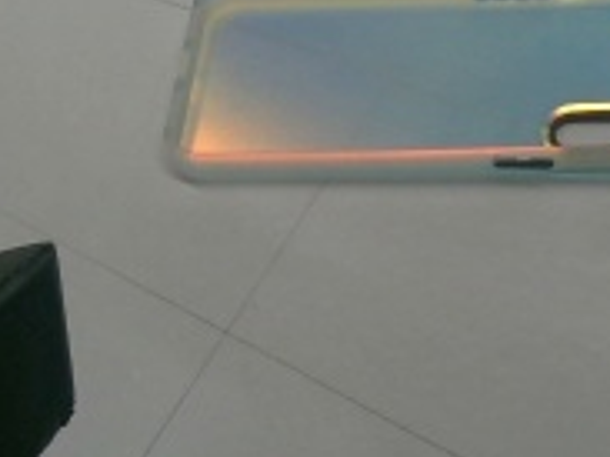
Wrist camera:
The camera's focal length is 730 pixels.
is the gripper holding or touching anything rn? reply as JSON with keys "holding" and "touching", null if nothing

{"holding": null, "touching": null}

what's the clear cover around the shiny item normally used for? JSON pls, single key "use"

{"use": "protecting a phone from scratches and drops"}

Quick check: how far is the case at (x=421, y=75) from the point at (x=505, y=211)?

about 5.5 centimeters

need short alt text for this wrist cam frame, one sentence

A shiny iridescent phone in a clear case lies on a grey surface marked with thin crossing lines.

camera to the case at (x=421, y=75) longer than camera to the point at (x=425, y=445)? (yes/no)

yes

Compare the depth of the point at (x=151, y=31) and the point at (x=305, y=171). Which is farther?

the point at (x=151, y=31)

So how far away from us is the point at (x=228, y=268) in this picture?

about 20.5 centimeters

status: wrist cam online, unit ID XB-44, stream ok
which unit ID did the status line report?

XB-44

